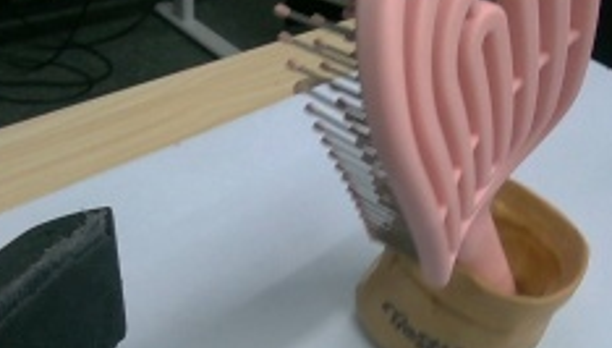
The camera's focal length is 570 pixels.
Operator: distance from camera to the point at (x=595, y=132)?
Robot: ~17 inches
Operator: distance from camera to the point at (x=341, y=218)?
Robot: ~13 inches
Operator: distance from camera to the point at (x=571, y=325)?
Robot: ~11 inches
Operator: distance from camera to the point at (x=137, y=24)?
Robot: ~73 inches
Operator: distance from camera to the point at (x=82, y=208)?
Robot: ~12 inches
Operator: distance from camera to the small tan pouch @ (x=474, y=320)?
Robot: ~8 inches
